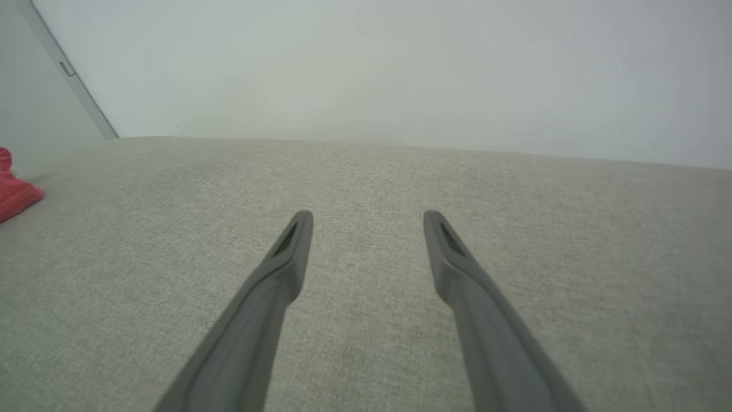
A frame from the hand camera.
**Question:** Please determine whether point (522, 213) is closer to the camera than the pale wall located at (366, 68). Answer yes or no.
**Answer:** yes

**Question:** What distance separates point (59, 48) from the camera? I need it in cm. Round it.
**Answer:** about 65 centimeters

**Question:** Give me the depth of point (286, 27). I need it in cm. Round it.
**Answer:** about 46 centimeters

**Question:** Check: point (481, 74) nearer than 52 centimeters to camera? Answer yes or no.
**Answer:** yes

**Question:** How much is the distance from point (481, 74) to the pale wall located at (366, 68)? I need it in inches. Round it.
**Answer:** about 7 inches

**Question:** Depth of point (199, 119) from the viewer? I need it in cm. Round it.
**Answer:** about 66 centimeters

